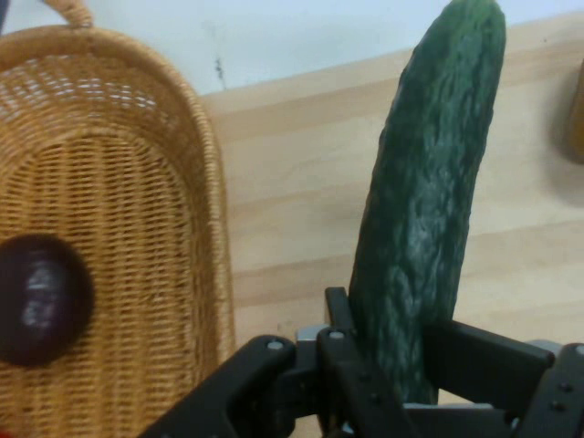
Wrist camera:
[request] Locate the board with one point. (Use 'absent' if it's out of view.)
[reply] (x=292, y=227)
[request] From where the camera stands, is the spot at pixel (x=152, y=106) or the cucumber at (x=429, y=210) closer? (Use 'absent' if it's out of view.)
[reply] cucumber at (x=429, y=210)
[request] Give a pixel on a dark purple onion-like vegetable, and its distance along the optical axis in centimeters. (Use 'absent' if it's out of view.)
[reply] (x=41, y=297), 32.6 cm
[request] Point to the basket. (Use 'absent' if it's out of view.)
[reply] (x=129, y=163)
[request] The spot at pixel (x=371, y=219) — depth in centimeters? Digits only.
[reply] 16.7
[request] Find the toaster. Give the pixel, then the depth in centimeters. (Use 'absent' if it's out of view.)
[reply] absent
